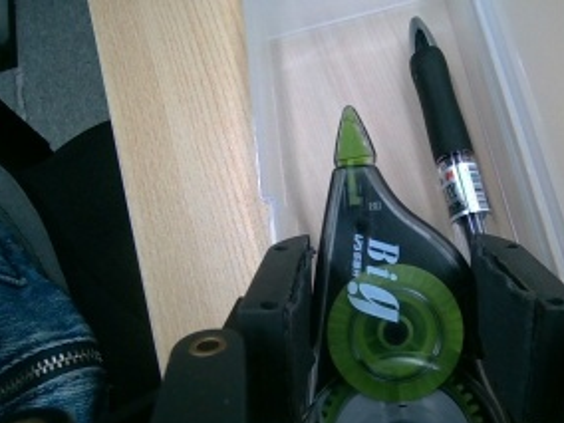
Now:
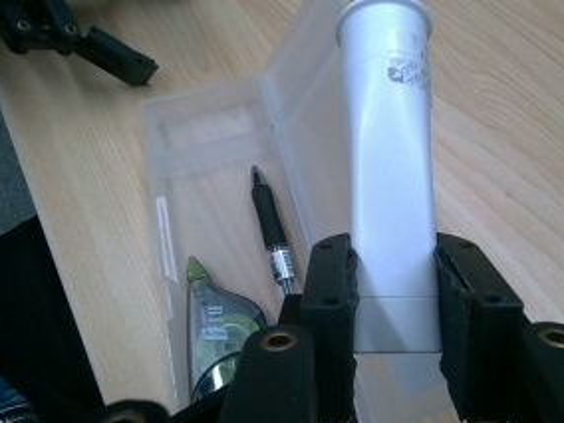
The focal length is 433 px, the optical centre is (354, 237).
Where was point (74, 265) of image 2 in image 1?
[140, 162]
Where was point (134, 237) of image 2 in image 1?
[224, 128]
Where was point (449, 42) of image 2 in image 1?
out of view
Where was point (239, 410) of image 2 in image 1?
on the gripper
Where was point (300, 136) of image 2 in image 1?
out of view
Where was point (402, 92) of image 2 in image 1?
out of view
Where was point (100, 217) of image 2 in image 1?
[181, 94]
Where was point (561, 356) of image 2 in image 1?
on the gripper
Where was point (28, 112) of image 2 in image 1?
out of view
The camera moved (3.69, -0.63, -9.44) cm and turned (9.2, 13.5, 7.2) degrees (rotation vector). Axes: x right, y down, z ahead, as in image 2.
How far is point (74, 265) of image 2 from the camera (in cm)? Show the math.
Same point in image 1: (140, 162)
Lens distortion: small
Corrected for the turn = (140, 162) rotated by (-9.2, -13.5, -7.2) degrees = (-8, 264)
Shift in x = -8 - 74 = -82 px
Pixels from centre = -8 - 354 = -362 px
Depth = (focal length * move right - pixels from centre * move ahead) / shift = (433 * 3.69 - (-362) * (-9.44)) / (-82) = (1597.77 - 3417.28) / (-82) = -1819.51 / (-82) = 22.2 cm
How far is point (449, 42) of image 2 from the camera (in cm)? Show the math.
Same point in image 1: out of view, so can't triangulate
Depth: about 29.9 cm
